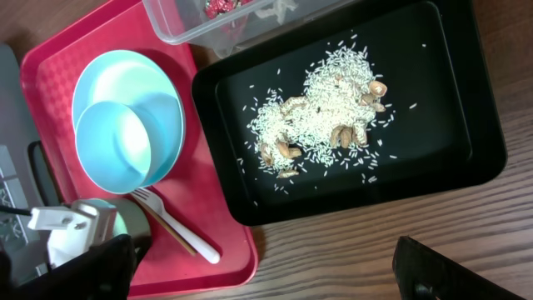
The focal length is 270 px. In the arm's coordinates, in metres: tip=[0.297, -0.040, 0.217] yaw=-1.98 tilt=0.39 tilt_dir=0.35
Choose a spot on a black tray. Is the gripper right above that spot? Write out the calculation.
Black tray: at (443, 137)
Spot straight below the gripper: (318, 152)
Offset right in the picture ≈ 0.124 m
Offset up in the picture ≈ 0.021 m
Picture right, in the arm's axes = (cos(yaw), sin(yaw)) = (cos(-1.98), sin(-1.98)) = (-0.398, -0.917)
Picture up, in the arm's axes = (-sin(yaw), cos(yaw)) = (0.917, -0.398)
Move = offset right · picture right + offset up · picture up = 0.124 · (-0.398, -0.917) + 0.021 · (0.917, -0.398) = (-0.030, -0.122) m
Target = tip + move = (0.297, -0.040) + (-0.030, -0.122) = (0.267, -0.162) m
Distance to move = √((-0.030)² + (-0.122)²) = 0.126 m
Lined up (within 0.02 m)? 0.126 ≥ 0.02, so no
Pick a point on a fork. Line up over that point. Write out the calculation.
Fork: at (143, 195)
Spot straight below the gripper: (318, 152)
Offset right in the picture ≈ -0.248 m
Offset up in the picture ≈ -0.077 m
Picture right, in the arm's axes = (cos(yaw), sin(yaw)) = (cos(-1.98), sin(-1.98)) = (-0.398, -0.917)
Picture up, in the arm's axes = (-sin(yaw), cos(yaw)) = (0.917, -0.398)
Move = offset right · picture right + offset up · picture up = -0.248 · (-0.398, -0.917) + (-0.077) · (0.917, -0.398) = (0.028, 0.258) m
Target = tip + move = (0.297, -0.040) + (0.028, 0.258) = (0.325, 0.218) m
Distance to move = √(0.028² + 0.258²) = 0.260 m
Already lined up (within 0.02 m)? 0.260 ≥ 0.02, so no
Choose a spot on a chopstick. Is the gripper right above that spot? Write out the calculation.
Chopstick: at (154, 215)
Spot straight below the gripper: (318, 152)
Offset right in the picture ≈ -0.233 m
Offset up in the picture ≈ -0.106 m
Picture right, in the arm's axes = (cos(yaw), sin(yaw)) = (cos(-1.98), sin(-1.98)) = (-0.398, -0.917)
Picture up, in the arm's axes = (-sin(yaw), cos(yaw)) = (0.917, -0.398)
Move = offset right · picture right + offset up · picture up = -0.233 · (-0.398, -0.917) + (-0.106) · (0.917, -0.398) = (-0.004, 0.256) m
Target = tip + move = (0.297, -0.040) + (-0.004, 0.256) = (0.293, 0.216) m
Distance to move = √((-0.004)² + 0.256²) = 0.256 m
Lined up (within 0.02 m)? 0.256 ≥ 0.02, so no
